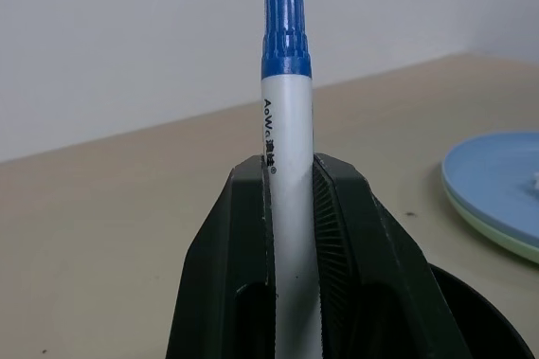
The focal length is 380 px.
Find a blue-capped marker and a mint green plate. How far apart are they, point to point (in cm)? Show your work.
Blue-capped marker: pixel (286, 59), depth ≈ 9.9 cm
Mint green plate: pixel (528, 252), depth ≈ 25.9 cm
Difference in the image plane ≈ 21.0 cm
Depth difference = 25.9 − 9.9 = 16.0 cm
Distance = √(difference in the image plane² + depth difference²) = √(21.0² + 16.0²) = 26.4 cm
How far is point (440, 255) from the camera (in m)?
0.29
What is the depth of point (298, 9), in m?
0.10
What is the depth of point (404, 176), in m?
0.40
